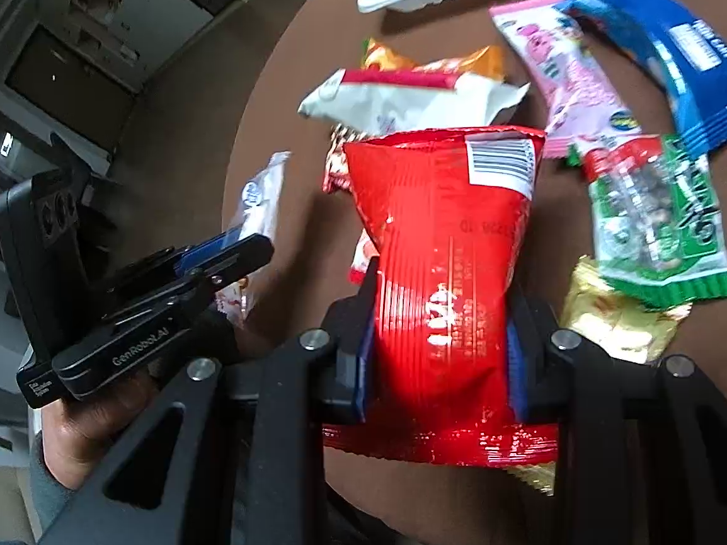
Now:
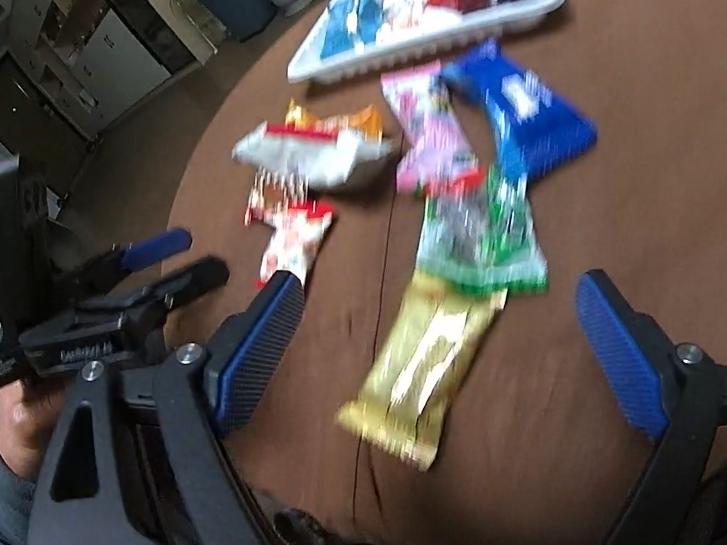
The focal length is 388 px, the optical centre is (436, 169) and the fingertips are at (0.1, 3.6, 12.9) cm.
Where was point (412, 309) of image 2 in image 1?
[582, 320]
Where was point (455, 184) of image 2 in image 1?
[617, 153]
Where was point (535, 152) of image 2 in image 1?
[714, 117]
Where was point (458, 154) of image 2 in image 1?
[616, 113]
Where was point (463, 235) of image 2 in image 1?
[638, 226]
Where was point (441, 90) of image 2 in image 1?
[575, 26]
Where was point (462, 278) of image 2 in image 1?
[643, 284]
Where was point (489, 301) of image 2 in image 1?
[674, 312]
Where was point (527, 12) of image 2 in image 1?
out of view
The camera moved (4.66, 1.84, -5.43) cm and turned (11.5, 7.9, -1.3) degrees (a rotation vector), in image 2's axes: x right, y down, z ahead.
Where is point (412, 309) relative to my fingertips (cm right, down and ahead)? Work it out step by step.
Match in image 1: (582, 320)
Lens distortion: too large to triangulate
Depth by eye ≈ 17.6 cm
Right of the camera ≈ -1.1 cm
Down from the camera ≈ 6.7 cm
From the fingertips = (right, down, depth) - fingertips = (-1.1, 6.7, 17.6) - (0.1, 3.6, 12.9) = (-1.2, 3.1, 4.7) cm
Between the fingers? no
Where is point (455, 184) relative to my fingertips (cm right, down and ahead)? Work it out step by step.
Match in image 1: (617, 153)
Lens distortion: too large to triangulate
Depth by eye ≈ 21.2 cm
Right of the camera = (x - centre x) · depth / focal length = (455 - 436) · 21.2 / 388 = 1.0 cm
Down from the camera = (y - centre y) · depth / focal length = (184 - 169) · 21.2 / 388 = 0.8 cm
From the fingertips = (right, down, depth) - fingertips = (1.0, 0.8, 21.2) - (0.1, 3.6, 12.9) = (0.9, -2.8, 8.3) cm
Between the fingers? no
